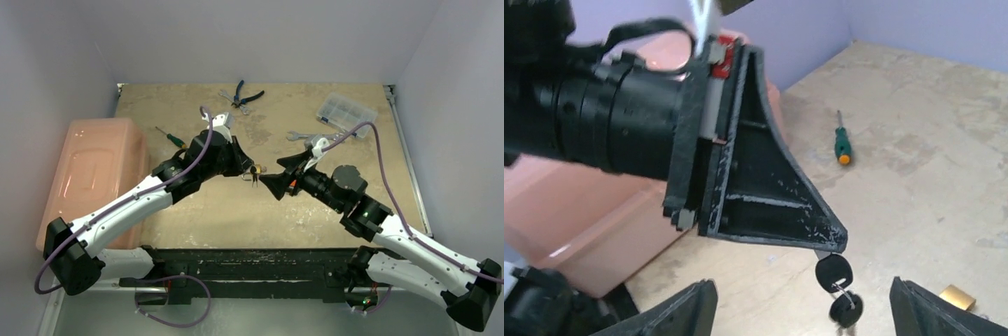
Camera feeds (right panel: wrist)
Query: Is the gripper going to be short of the keys at (834,276) even after moving 4 inches in the direction it points? Return a boolean.
Result: false
Query: Is the gripper's aim off the keys at (834,276) by no more than 1.7 inches? Return a boolean.
Result: false
